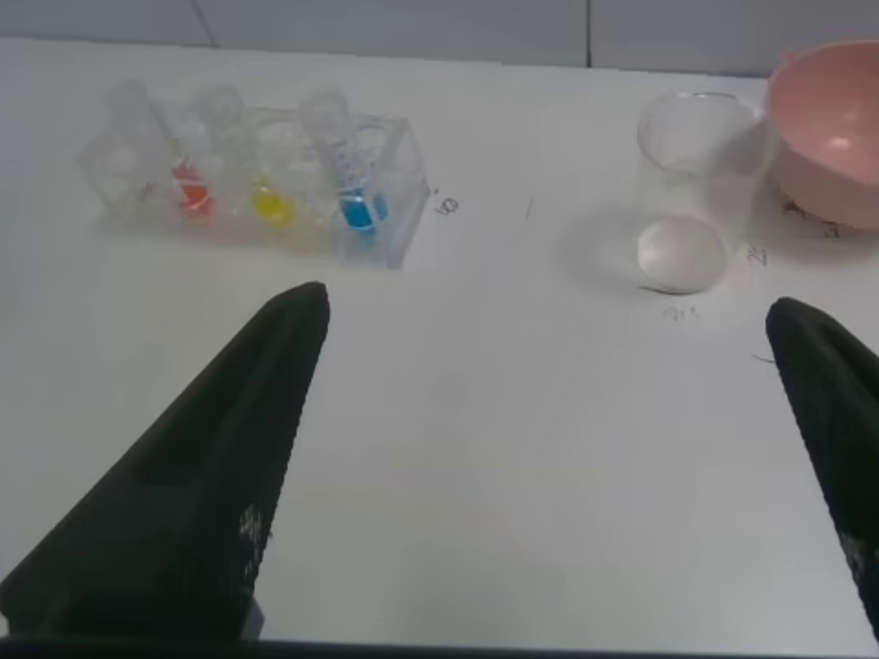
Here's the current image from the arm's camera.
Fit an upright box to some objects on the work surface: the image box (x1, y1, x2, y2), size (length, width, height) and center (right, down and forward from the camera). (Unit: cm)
1. clear glass beaker: [635, 92, 773, 293]; [7.5, 6.9, 10.2]; [16.3, -8.3, 36.9] cm

